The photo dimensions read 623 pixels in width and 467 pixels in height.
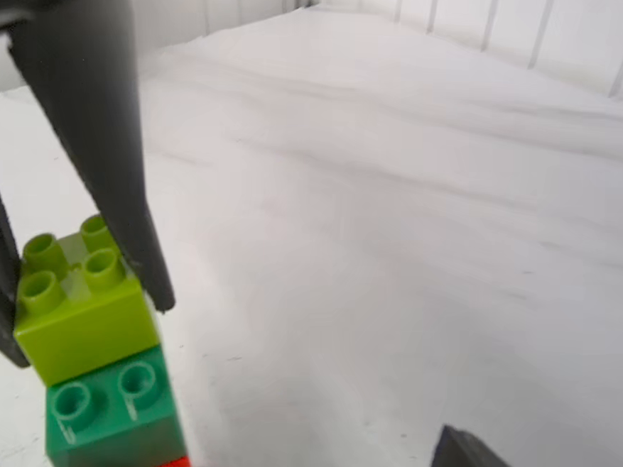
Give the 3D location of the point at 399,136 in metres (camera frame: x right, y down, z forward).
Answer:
(0.071, -0.081, 0.441)

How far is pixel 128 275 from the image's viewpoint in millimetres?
122

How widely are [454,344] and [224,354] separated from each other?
0.122m

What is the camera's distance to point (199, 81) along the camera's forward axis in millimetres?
539

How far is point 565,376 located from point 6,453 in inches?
10.77

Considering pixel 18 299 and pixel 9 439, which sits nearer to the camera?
pixel 18 299

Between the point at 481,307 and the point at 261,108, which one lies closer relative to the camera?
the point at 481,307

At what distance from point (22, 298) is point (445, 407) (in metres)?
0.204

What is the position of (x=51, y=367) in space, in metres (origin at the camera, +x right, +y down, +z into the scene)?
(-0.068, 0.033, 0.116)

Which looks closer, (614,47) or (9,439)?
(9,439)

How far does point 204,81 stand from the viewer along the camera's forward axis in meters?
0.538

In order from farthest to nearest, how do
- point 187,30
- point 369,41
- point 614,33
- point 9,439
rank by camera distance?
point 187,30 → point 369,41 → point 614,33 → point 9,439

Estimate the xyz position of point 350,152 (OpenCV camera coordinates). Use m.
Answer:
(0.028, -0.066, 0.423)

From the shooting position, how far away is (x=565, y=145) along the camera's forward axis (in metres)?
0.430

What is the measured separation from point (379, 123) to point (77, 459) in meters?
0.393

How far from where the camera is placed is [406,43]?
1.961ft

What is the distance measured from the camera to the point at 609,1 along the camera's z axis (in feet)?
1.466

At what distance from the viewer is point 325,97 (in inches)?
19.72

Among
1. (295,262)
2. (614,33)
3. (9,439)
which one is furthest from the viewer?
(614,33)

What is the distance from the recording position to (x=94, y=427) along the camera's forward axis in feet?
0.376

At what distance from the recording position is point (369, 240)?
0.339 meters

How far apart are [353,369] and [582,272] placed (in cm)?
15.1

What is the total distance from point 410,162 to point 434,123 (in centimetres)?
6.8
